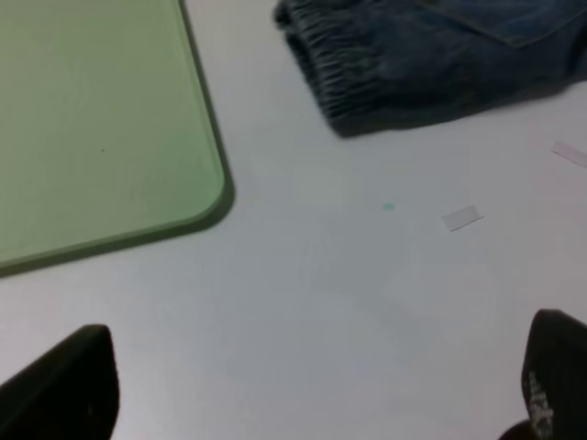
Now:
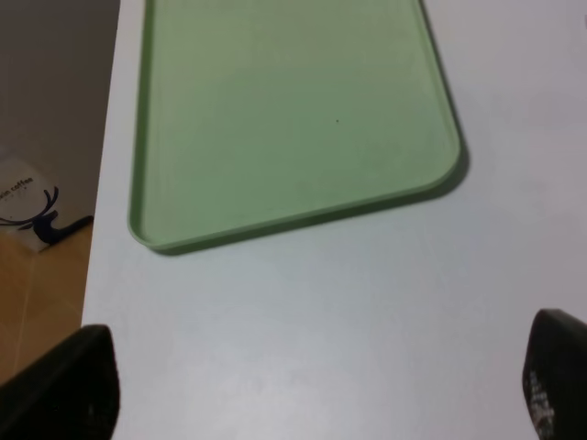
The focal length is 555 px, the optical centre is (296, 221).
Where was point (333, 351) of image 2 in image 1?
hidden
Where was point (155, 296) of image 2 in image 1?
out of view
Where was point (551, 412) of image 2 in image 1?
on the gripper
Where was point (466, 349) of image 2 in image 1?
[218, 376]
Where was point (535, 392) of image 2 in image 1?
on the gripper
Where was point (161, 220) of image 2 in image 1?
out of view
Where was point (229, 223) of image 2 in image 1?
out of view
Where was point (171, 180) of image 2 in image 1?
out of view
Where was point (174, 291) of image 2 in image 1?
out of view
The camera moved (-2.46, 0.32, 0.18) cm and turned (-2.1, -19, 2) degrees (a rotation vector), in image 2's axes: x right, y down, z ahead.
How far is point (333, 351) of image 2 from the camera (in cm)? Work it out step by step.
In image 1: hidden, so can't triangulate
Depth ≈ 27.0 cm
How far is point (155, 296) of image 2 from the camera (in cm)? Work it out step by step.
In image 1: out of view, so can't triangulate
Depth ≈ 31.9 cm
